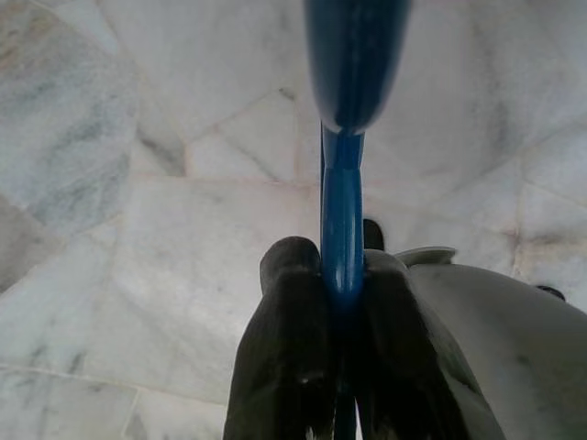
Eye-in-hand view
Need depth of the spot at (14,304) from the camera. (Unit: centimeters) 70.9 centimeters
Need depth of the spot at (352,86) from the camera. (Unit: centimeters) 6.7 centimeters
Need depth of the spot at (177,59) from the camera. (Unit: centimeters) 67.9 centimeters
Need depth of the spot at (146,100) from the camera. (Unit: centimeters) 68.5 centimeters
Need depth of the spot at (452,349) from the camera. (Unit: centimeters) 6.3 centimeters
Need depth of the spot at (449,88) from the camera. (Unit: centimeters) 63.2 centimeters
